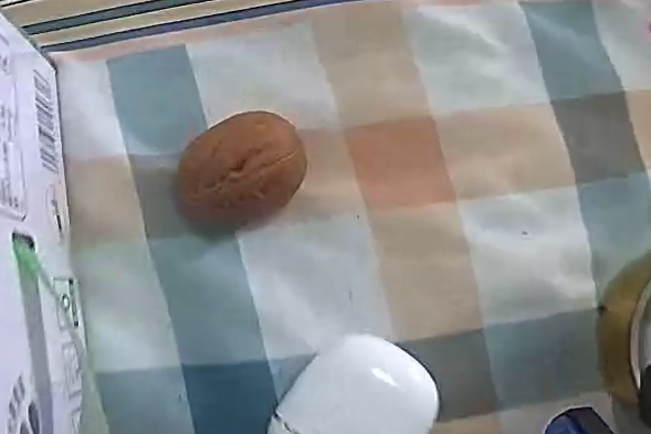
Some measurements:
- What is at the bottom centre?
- It is a smooth, glossy white object with a rounded end, partly cut off by the edge of the picture.
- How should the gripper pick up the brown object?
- Close the jaws gently around its sides with light, even force, since it is rounded and could roll away.
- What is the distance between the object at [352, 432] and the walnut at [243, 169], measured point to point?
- ~8.6 centimetres.
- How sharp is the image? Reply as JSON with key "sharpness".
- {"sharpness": "slightly soft"}
